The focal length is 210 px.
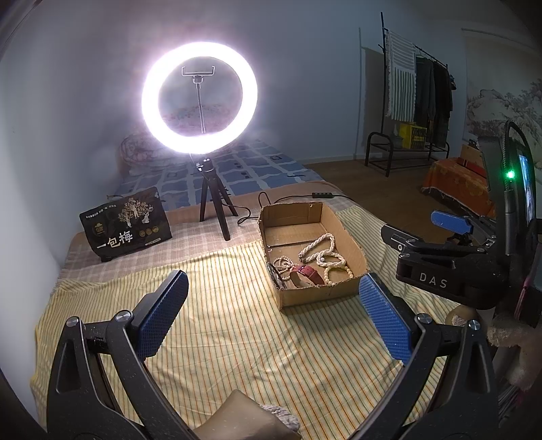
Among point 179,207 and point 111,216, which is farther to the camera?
point 179,207

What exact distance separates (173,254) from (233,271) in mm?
165

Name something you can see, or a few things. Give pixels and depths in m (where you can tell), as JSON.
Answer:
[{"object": "clothes rack", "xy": [414, 91], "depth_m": 1.496}, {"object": "black bag", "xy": [126, 224], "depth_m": 0.431}, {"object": "lit ring light", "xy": [200, 98]}, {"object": "striped yellow cloth", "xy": [237, 337], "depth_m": 0.283}, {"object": "cardboard box", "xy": [318, 295], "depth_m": 0.310}]

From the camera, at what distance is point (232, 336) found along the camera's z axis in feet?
0.94

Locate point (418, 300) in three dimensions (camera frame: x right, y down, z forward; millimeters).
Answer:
(284, 167, 304)

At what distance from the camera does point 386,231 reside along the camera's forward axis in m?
0.17

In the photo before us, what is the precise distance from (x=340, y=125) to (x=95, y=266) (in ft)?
7.20

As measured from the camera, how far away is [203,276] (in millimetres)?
396

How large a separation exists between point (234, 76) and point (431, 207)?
5.139ft

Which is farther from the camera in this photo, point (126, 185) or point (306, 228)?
point (126, 185)

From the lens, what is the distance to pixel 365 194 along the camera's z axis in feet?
4.71

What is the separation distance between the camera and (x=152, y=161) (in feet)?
3.38

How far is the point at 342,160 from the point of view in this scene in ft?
6.93

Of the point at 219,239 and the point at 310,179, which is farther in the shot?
the point at 310,179

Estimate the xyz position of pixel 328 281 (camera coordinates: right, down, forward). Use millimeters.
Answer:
(105, 126, 364)

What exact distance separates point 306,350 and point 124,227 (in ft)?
1.59

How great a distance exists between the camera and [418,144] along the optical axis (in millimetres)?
1777

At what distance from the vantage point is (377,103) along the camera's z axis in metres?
1.89
